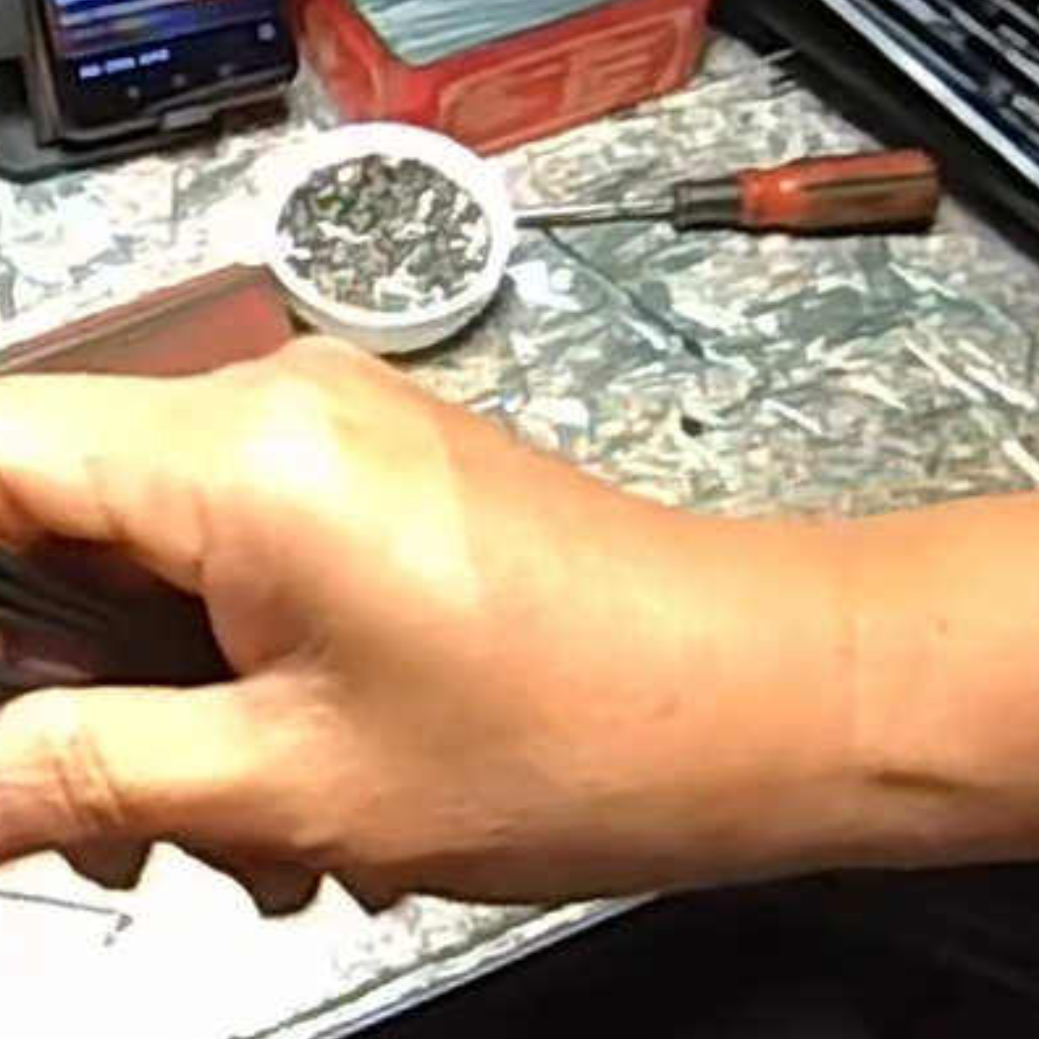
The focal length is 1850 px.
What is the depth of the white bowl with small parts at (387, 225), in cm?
54.6
